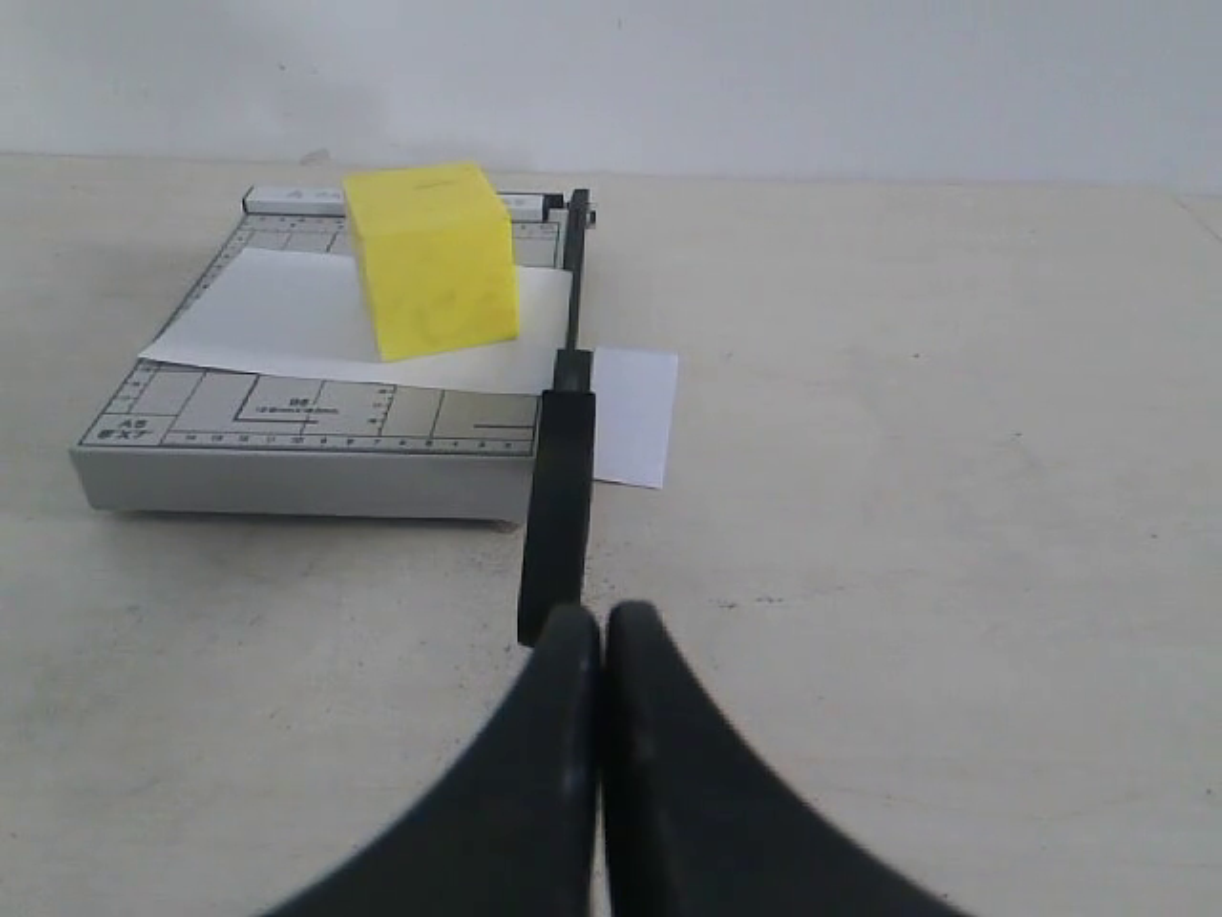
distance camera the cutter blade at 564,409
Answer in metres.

0.327 metres

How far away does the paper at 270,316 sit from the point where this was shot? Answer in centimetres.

43.3 centimetres

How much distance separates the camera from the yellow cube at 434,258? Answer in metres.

0.384 metres

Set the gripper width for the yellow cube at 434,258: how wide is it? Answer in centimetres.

6.3 centimetres

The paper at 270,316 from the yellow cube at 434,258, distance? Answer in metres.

0.099 metres

